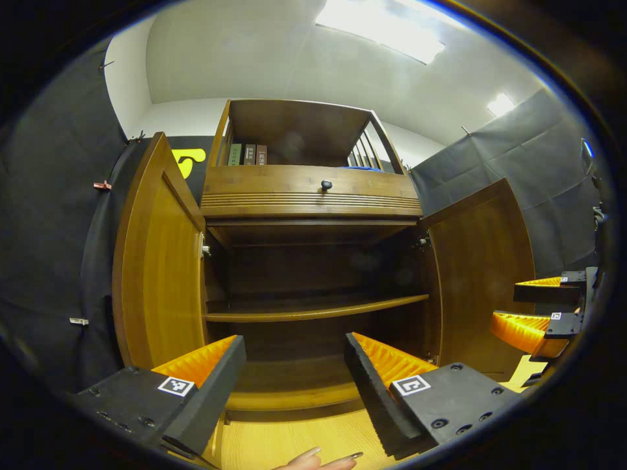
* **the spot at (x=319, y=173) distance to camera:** 19.8 inches
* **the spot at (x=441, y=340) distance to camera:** 15.9 inches
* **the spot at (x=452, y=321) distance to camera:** 15.2 inches
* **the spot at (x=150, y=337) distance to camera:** 4.7 inches
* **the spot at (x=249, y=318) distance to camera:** 14.0 inches
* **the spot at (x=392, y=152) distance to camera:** 25.0 inches
